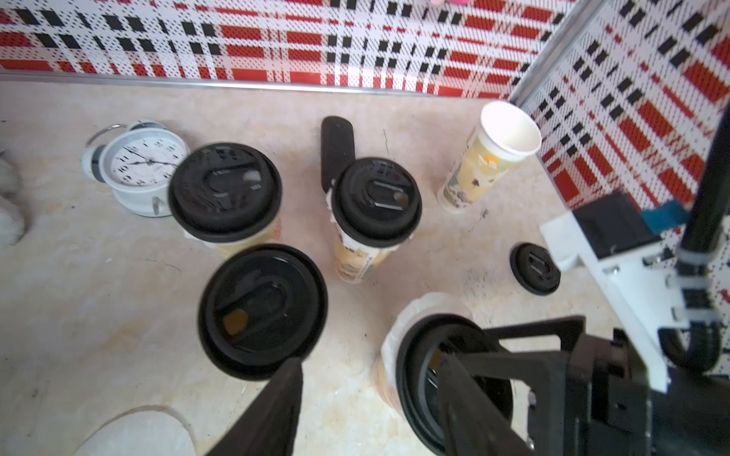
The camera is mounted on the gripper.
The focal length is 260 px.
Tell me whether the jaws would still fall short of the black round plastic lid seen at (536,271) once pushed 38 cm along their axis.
nope
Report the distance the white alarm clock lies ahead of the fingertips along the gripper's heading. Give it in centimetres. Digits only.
28.6
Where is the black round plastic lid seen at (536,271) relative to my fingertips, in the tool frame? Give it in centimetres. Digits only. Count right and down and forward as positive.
[28.5, 17.5, 29.4]
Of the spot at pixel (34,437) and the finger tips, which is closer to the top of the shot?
the finger tips
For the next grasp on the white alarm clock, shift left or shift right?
left
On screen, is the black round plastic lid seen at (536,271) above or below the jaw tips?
above
